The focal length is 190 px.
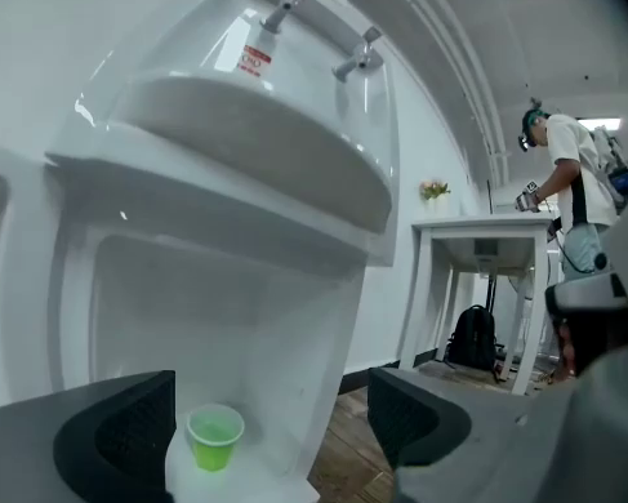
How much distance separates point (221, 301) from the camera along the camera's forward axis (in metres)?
0.270

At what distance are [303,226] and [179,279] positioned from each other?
213mm

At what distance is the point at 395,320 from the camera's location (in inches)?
32.36

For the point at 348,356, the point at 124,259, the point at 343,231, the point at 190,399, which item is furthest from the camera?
the point at 348,356

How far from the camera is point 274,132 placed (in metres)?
0.094

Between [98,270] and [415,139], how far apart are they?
148.7 centimetres

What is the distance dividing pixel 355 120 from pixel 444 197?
149.3 centimetres

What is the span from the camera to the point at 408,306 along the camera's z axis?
90.7 centimetres

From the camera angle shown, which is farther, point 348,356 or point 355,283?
point 348,356

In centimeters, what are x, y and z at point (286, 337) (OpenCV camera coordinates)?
(-3.5, 12.0, 25.3)

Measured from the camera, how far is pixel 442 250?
1.073m

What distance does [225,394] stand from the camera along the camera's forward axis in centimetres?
26.4

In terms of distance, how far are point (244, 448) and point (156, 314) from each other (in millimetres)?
279

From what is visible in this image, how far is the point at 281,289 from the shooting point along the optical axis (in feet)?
0.922

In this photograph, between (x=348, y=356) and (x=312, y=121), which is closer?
(x=312, y=121)

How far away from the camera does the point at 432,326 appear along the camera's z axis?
3.946 feet

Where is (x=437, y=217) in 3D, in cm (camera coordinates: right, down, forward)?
(81.6, -23.3, 121.5)

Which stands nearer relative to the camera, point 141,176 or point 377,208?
point 141,176

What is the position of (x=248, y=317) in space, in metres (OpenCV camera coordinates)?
(-0.107, 0.110, 0.297)

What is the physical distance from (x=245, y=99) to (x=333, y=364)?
0.252 metres

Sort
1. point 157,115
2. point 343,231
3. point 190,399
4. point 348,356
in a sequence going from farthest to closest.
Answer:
point 348,356
point 190,399
point 343,231
point 157,115

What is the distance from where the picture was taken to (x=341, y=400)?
0.547 m

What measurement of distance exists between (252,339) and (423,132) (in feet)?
5.362
